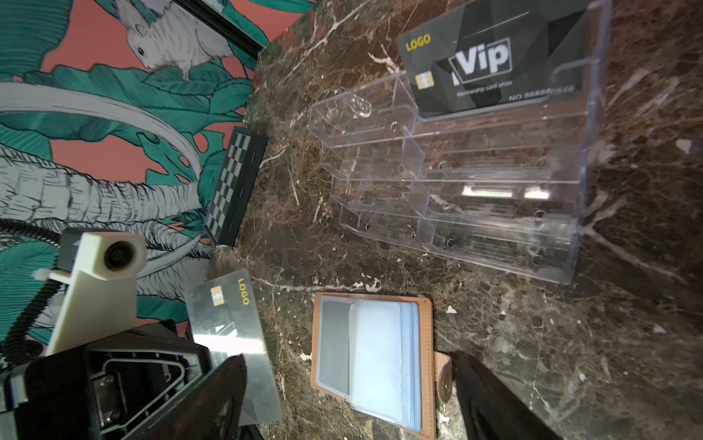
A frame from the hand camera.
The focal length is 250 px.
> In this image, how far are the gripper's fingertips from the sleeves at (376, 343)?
159mm
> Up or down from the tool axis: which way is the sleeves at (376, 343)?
down
